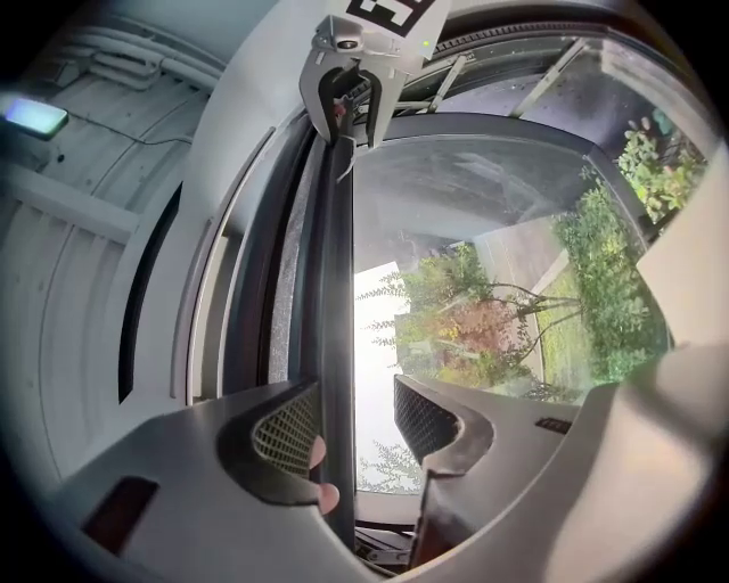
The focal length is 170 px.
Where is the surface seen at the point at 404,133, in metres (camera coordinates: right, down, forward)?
(0.096, -0.366, 0.312)

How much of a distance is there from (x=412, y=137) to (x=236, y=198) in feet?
1.31

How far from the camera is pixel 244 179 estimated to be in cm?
25.5

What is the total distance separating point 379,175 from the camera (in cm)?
29.6

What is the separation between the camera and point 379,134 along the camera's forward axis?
0.16 metres

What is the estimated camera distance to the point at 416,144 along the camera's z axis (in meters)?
0.32

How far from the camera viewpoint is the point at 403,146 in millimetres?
319

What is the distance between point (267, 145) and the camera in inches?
12.19

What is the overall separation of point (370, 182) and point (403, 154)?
0.387ft

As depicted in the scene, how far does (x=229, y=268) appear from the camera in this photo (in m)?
0.68

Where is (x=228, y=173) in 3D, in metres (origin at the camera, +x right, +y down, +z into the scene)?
(-0.471, -0.413, 0.441)

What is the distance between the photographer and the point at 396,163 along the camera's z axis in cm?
30.2

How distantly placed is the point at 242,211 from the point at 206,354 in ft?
1.99

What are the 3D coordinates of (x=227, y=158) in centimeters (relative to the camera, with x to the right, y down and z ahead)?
(-44.0, -43.0, 38.8)

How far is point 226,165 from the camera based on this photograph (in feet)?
1.34

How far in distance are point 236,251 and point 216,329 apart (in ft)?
1.23
